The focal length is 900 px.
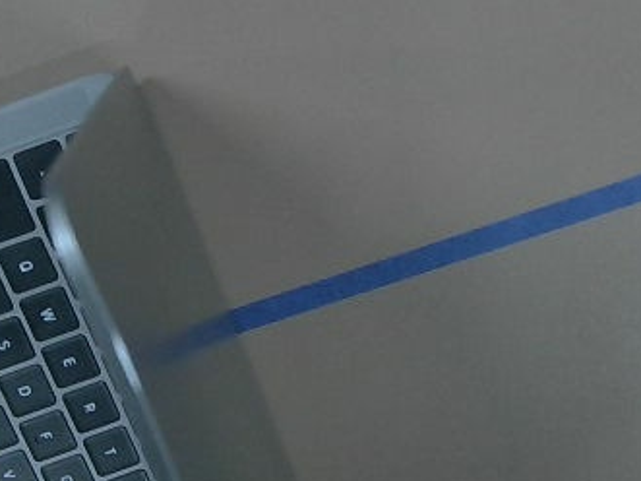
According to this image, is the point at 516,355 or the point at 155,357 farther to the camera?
the point at 516,355

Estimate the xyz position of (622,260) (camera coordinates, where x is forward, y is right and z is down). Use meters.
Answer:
(0.338, 0.112, 0.008)

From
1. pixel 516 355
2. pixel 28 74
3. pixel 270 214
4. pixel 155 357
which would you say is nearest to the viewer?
pixel 155 357

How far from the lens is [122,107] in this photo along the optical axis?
0.27 meters

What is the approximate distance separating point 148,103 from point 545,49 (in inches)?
5.41

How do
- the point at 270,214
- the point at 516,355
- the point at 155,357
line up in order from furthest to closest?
the point at 516,355
the point at 270,214
the point at 155,357

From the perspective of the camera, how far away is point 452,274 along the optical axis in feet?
1.09

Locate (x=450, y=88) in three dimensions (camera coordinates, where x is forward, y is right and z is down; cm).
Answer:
(31.3, 4.5, -5.3)

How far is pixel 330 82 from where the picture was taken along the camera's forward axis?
0.31 m

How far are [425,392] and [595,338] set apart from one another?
68 mm

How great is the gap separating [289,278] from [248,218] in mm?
27

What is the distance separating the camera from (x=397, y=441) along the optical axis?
348 mm

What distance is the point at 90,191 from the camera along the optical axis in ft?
0.61

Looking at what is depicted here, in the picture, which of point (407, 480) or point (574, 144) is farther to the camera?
point (407, 480)

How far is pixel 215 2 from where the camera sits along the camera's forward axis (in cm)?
29.7

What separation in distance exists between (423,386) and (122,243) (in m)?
0.18

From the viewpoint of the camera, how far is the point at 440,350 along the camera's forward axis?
13.37 inches

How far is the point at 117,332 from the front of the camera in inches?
6.62

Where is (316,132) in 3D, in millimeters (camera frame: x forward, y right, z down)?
(313, -1, -37)

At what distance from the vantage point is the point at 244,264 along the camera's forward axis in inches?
12.67

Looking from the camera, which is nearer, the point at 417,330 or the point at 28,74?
the point at 28,74

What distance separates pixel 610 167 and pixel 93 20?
188mm

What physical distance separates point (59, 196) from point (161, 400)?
1.89 inches
